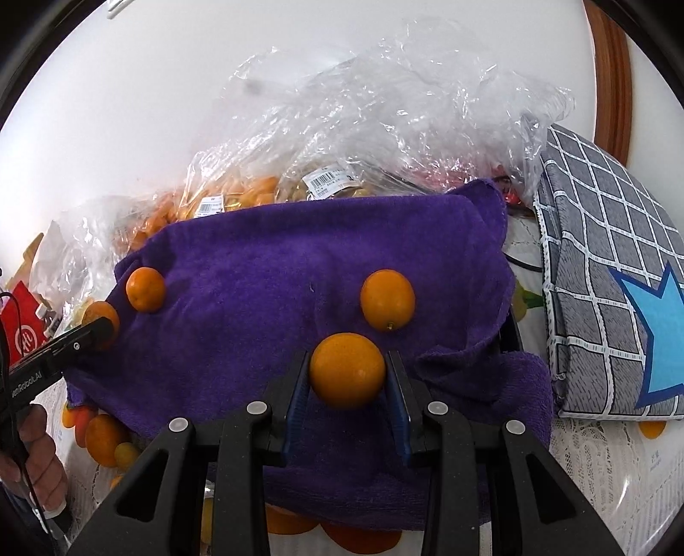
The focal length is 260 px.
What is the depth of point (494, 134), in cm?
17.3
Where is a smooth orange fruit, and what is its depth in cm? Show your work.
Pixel: (347, 365)
Opposite edges: (347, 332), (347, 408)
Span in the image = 408 - 332 = 76 px
Physical span ~ 3.2 cm
Depth = focal length * physical span / span in the image = 260 * 3.2 / 76 = 10.9 cm
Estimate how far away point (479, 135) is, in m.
0.183
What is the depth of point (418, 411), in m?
0.074
